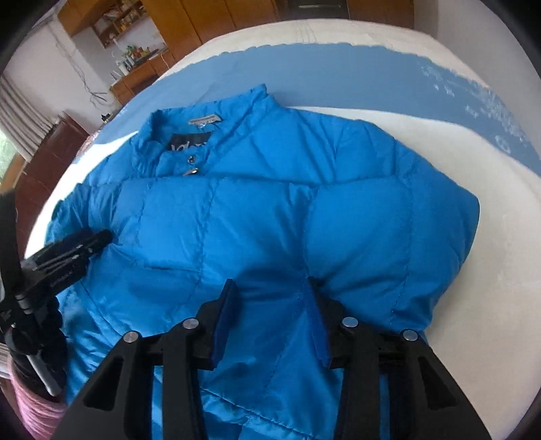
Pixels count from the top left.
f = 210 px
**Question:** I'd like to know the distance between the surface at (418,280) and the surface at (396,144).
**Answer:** 9.8 cm.

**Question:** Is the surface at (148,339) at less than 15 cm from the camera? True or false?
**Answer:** True.

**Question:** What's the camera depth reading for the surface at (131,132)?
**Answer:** 29.2 cm.

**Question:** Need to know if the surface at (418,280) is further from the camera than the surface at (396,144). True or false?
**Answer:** False.

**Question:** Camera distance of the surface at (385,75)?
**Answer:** 20.3 cm.

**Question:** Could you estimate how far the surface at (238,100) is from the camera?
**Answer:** 20.2 cm.

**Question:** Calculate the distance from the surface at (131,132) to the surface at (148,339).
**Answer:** 38.2 cm.

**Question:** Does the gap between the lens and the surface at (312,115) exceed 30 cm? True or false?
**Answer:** False.

